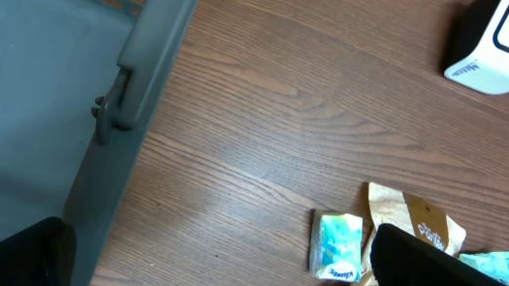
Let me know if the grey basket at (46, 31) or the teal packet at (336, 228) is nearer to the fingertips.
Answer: teal packet
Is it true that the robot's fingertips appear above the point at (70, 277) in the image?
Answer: yes
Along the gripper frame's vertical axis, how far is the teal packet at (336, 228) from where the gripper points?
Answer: 18.7 cm down
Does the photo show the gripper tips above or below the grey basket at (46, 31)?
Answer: below
